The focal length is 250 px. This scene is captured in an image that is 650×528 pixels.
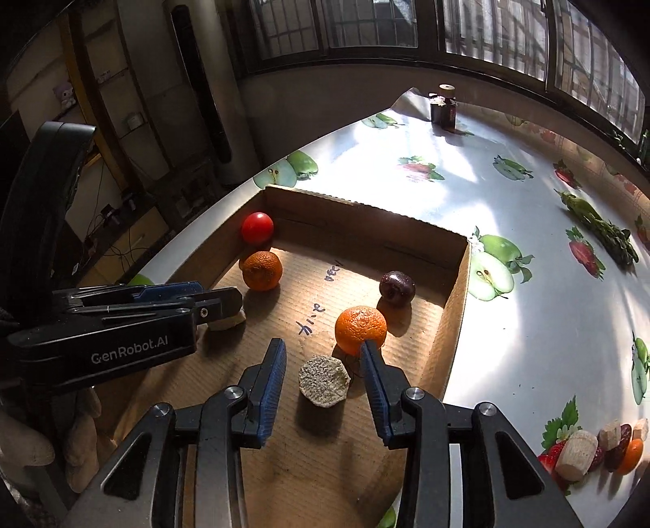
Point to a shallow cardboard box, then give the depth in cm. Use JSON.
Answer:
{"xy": [455, 309], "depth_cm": 14.4}

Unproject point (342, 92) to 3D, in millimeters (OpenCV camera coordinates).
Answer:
(122, -1047, 1101)

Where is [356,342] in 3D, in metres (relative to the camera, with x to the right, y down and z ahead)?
(0.021, 0.037, 0.145)

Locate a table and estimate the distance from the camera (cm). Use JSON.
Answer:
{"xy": [528, 252], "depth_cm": 19.3}

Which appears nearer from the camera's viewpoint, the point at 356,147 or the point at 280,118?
the point at 356,147

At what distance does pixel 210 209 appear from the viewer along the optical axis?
251mm

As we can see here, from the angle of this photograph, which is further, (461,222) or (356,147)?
(356,147)

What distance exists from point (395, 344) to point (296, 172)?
248mm

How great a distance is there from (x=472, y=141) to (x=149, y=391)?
0.61m

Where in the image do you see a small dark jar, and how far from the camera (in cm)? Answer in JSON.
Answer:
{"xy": [444, 108], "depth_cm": 37.6}

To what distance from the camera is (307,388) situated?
13.3cm

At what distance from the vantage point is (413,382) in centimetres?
14.6

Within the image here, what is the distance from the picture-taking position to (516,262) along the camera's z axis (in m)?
0.19

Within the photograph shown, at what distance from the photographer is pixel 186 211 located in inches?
57.44

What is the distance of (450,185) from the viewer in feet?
0.89

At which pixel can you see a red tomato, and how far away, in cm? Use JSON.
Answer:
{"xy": [257, 228], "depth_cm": 22.3}

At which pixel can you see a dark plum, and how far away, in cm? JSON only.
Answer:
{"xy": [397, 287], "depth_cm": 16.8}

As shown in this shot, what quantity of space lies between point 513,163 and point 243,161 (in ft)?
5.87

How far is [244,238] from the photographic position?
0.23 m

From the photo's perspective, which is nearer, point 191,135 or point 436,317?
point 436,317

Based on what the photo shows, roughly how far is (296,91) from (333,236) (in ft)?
5.04

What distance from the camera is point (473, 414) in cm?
6.6
